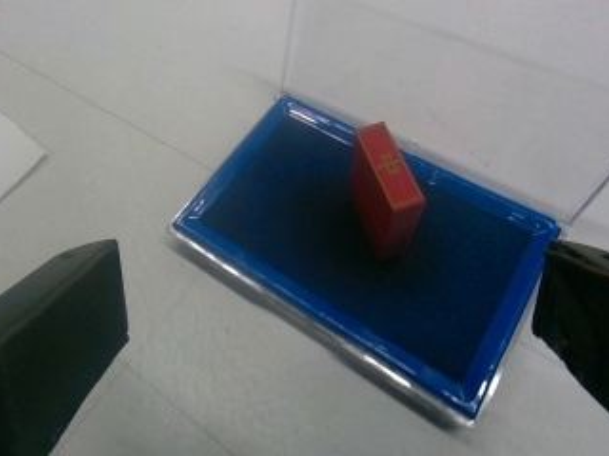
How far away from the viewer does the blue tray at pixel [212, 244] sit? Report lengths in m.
0.167 meters
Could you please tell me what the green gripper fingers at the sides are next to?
The gripper fingers are black, not green.
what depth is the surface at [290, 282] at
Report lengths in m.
0.159 meters
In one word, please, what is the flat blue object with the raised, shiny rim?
Tray
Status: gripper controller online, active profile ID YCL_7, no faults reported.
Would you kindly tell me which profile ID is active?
The active profile ID is YCL_7.
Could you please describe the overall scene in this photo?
A red block with gold-coloured markings stands upright in a shallow blue tray with a clear rim. The tray rests on a pale surface with faint lines, and a transparent panel stands behind it. Dark gripper fingers are visible at the left and right edges, and part of a white sheet-like item shows at the far left.
